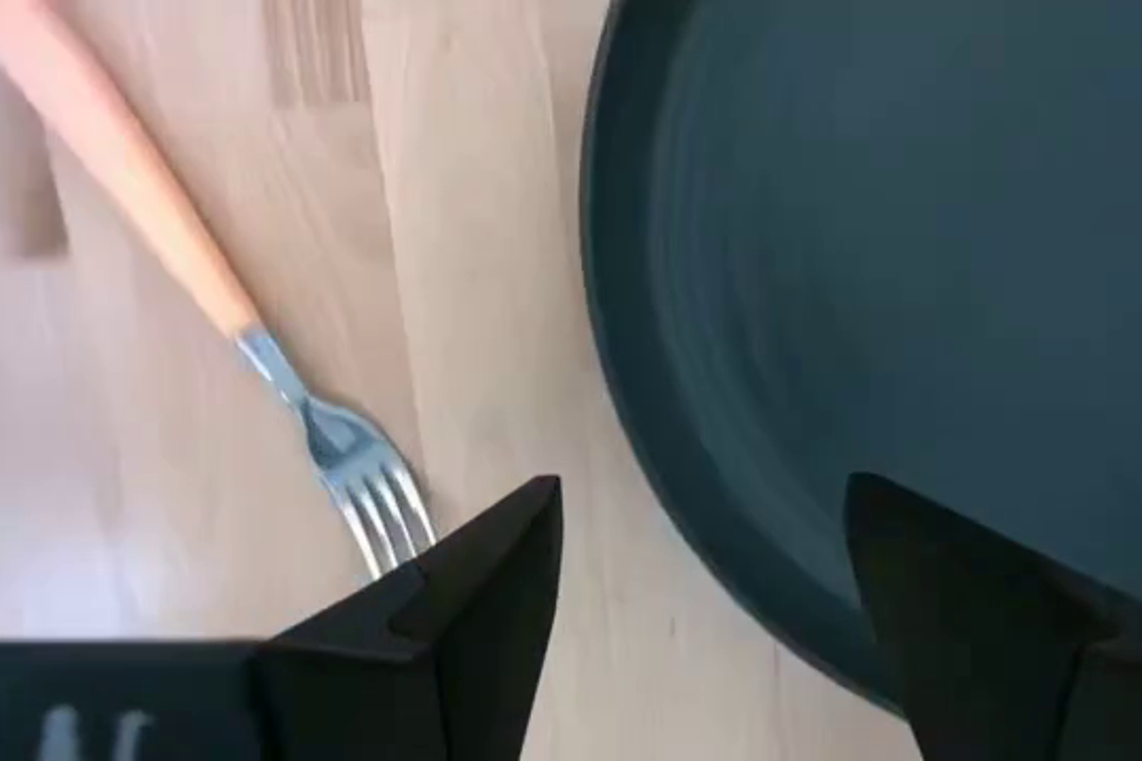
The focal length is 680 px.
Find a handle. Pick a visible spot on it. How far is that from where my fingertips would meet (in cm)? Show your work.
Where the fingertips would meet: pixel (700, 498), depth ≈ 10.9 cm
Handle: pixel (43, 53), depth ≈ 17.1 cm
Forward = object depth - fingertip depth = 17.1 - 10.9 = 6.2 cm
Right of the fingertips ≈ -16.0 cm
Down from the fingertips ≈ -10.2 cm
Straight-line distance = √(forward² + right² + down²) = √(6.2² + (-16.0)² + (-10.2)²) = 20.0 cm
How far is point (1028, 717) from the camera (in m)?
0.063
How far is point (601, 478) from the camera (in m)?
0.180
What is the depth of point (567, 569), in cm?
18.5
